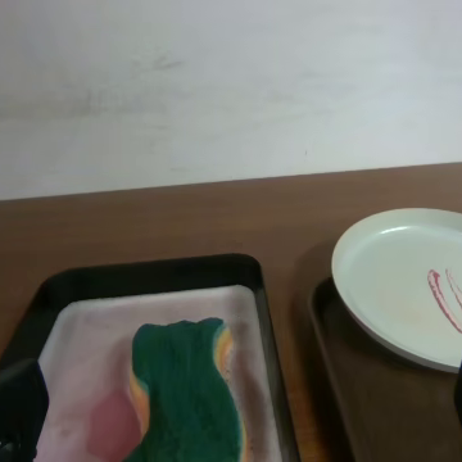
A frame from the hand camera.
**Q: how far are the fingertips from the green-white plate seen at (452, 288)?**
316 mm away.

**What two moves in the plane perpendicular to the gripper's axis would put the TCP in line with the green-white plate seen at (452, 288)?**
It's 172 mm right and 130 mm down in the gripper's frame.

